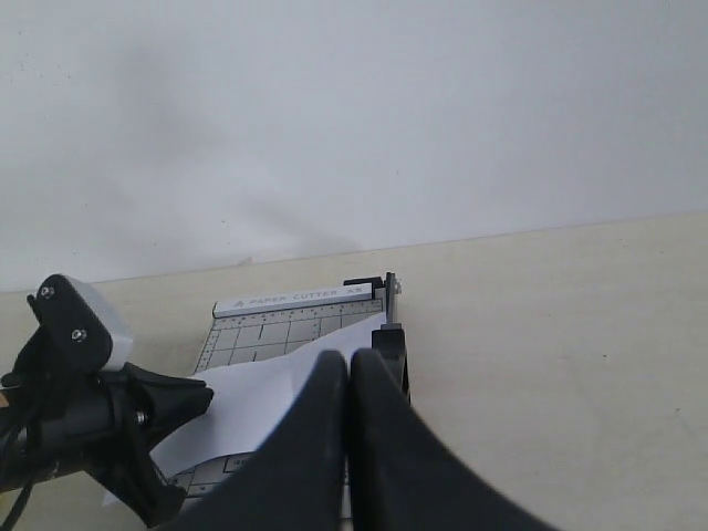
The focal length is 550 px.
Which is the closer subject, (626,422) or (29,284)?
(626,422)

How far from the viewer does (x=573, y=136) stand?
1.963ft

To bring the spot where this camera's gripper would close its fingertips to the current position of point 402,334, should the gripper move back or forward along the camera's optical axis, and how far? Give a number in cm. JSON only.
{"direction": "forward", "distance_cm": 20.8}

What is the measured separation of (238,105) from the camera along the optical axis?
23.87 inches

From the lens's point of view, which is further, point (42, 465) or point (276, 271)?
point (276, 271)

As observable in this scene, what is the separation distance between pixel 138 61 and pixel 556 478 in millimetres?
552

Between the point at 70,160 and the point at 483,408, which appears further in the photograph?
the point at 70,160

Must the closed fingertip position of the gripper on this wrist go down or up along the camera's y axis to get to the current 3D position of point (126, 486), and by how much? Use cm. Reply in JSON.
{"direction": "down", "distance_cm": 11.8}

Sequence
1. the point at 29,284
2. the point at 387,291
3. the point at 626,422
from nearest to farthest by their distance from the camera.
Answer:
the point at 626,422 < the point at 387,291 < the point at 29,284

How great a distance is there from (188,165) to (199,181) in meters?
0.02

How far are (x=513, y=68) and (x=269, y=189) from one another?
1.000 ft

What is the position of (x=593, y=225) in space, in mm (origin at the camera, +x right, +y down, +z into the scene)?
(290, -12, 652)

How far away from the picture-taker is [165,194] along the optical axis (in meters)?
0.67

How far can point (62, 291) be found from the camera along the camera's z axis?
0.33 metres

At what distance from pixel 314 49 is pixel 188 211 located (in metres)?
0.26

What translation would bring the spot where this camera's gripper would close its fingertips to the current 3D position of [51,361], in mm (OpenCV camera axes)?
(-176, 41, 207)

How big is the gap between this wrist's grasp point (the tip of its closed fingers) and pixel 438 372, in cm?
39.1

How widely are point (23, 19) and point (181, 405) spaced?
447 millimetres

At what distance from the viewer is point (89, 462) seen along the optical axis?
339 mm

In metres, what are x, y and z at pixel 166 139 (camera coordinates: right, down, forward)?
(-0.210, -0.110, 0.634)

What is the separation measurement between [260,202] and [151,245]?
164 millimetres

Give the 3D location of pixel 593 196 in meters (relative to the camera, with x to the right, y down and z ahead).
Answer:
(0.282, -0.044, 0.634)

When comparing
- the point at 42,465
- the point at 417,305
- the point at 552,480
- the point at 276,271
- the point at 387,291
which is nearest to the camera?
the point at 42,465

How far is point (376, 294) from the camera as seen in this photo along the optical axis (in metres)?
0.54

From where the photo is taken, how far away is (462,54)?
1.839ft

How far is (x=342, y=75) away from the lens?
0.58 metres

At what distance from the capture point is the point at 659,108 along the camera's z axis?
0.58 metres
